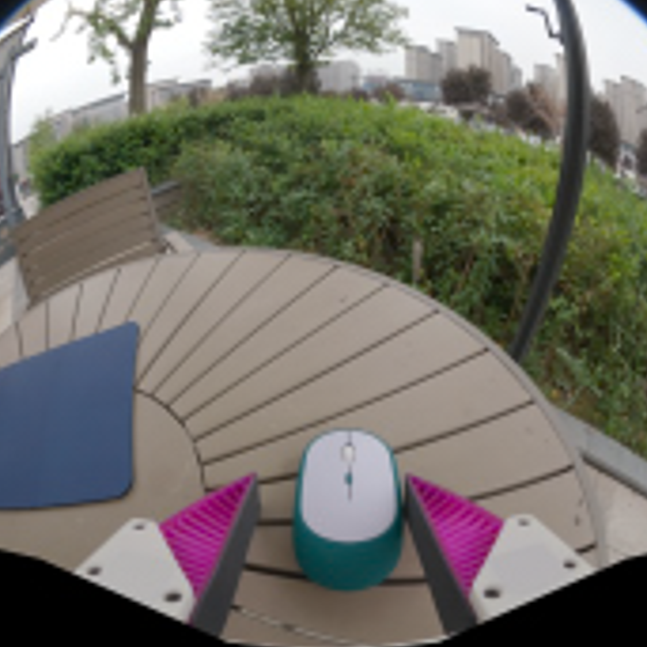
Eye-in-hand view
Operator: Please tell me the depth of the point at (482, 270) as seen from the camera. Reply in plain English.
Robot: It's roughly 48.8 inches from the lens.
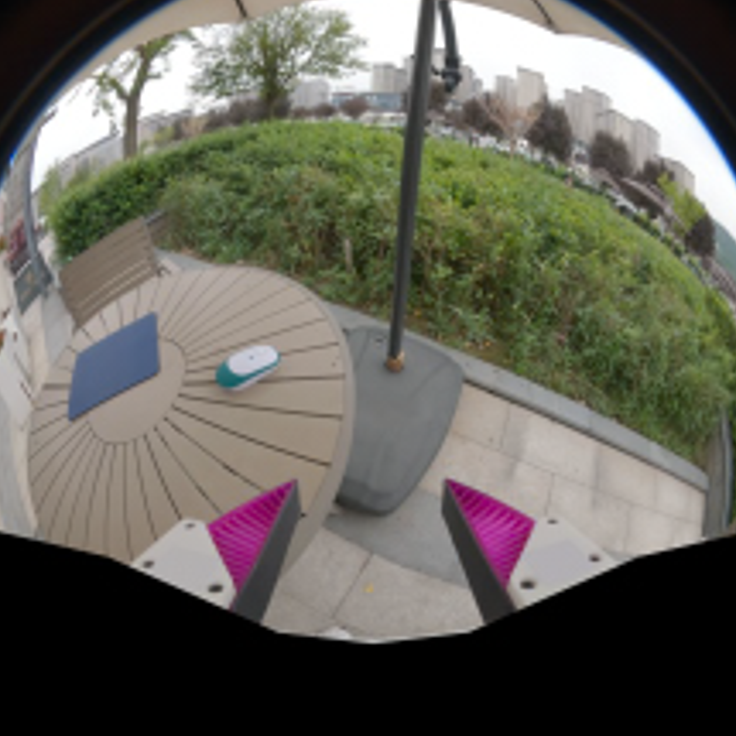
Operator: Please tell me the depth of the point at (436, 299) as seen from the camera. Reply in plain English.
Robot: It's roughly 60.8 inches from the lens.
